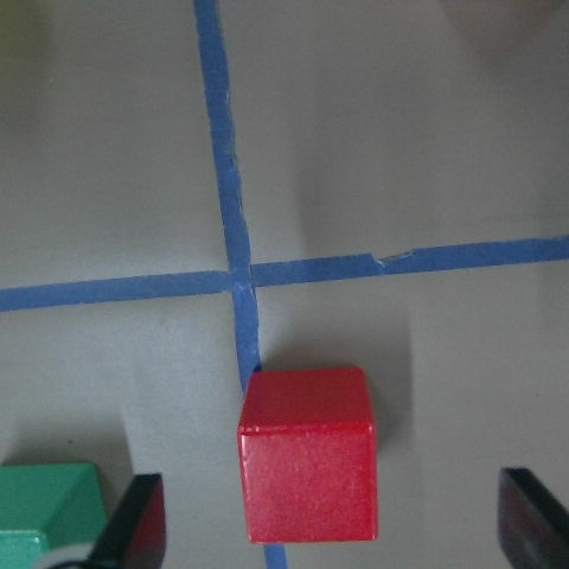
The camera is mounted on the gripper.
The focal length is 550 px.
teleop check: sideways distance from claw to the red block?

Left 0.005 meters

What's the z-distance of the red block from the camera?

0.193 meters

